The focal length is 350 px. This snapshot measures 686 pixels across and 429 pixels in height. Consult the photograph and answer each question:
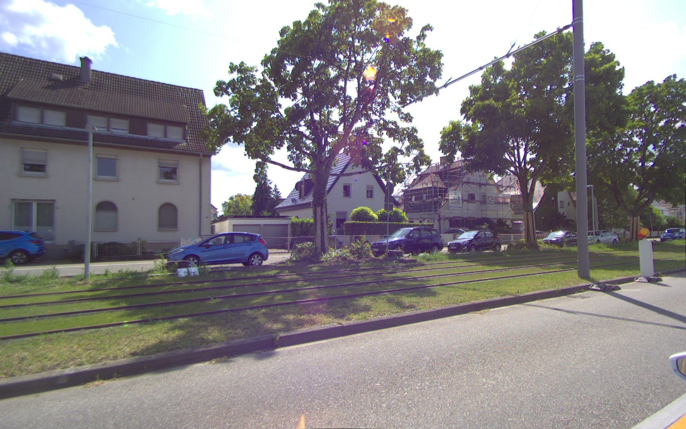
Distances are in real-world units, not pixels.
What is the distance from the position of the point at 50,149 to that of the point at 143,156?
4557mm

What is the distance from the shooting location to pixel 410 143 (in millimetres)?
18809

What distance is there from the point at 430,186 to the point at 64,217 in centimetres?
3150

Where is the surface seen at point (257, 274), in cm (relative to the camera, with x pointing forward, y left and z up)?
(1169, 295, -182)

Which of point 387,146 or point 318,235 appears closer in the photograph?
point 318,235

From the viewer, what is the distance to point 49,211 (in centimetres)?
2041

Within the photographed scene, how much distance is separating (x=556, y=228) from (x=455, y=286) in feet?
158

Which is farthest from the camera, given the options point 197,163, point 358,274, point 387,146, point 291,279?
point 197,163

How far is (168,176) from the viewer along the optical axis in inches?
1078

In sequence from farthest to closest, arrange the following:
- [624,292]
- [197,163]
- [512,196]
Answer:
[512,196] > [197,163] > [624,292]

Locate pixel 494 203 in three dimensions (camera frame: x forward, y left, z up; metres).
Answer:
(43.14, -18.29, 1.60)

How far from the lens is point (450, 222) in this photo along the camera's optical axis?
40.2 m

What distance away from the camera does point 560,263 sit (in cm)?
1404

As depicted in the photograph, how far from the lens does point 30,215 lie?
19.7 meters

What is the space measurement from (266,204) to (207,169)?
46109 millimetres

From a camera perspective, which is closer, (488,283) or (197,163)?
(488,283)

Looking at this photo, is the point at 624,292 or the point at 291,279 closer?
the point at 624,292

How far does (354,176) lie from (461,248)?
624 inches

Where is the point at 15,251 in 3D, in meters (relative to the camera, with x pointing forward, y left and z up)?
(17.19, 16.11, -1.61)

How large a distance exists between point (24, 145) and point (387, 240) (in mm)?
20750

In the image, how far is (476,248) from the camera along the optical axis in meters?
19.3

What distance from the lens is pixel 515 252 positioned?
64.5 ft

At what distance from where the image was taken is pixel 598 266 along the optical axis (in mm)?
12501
